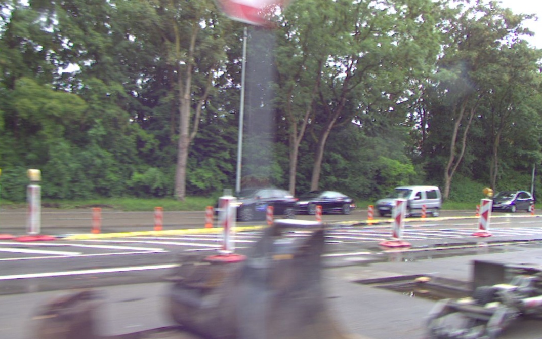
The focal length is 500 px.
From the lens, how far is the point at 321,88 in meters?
35.6

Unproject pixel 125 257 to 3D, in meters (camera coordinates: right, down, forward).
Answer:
(-2.76, 1.60, 9.13)

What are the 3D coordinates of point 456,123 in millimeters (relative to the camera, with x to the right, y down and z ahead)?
(15897, -3758, 46867)

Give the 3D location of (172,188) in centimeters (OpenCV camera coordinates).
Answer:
(-530, 98, 2640)

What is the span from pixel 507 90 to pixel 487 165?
6475mm

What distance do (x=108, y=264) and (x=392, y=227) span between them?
28.5 feet

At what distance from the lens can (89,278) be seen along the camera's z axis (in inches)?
474

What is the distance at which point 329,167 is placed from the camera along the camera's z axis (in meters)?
35.1

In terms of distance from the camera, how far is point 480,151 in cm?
5543

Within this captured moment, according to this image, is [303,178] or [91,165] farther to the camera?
[303,178]

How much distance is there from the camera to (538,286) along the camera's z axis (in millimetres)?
6668

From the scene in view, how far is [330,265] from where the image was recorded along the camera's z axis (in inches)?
385

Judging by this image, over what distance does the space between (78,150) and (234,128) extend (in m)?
10.7

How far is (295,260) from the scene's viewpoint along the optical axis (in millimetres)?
4154

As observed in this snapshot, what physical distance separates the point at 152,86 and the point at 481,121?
34.5m

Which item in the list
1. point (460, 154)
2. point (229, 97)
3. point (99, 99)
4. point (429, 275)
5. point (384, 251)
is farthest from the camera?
point (460, 154)

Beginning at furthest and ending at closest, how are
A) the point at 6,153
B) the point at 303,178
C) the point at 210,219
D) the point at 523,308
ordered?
1. the point at 303,178
2. the point at 6,153
3. the point at 210,219
4. the point at 523,308

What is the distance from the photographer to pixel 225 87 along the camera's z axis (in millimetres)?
32386

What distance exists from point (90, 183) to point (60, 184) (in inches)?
80.8

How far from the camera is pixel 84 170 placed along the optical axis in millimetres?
24028

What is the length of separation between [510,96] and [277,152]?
92.2ft

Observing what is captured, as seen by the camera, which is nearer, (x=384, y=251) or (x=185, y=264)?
(x=185, y=264)
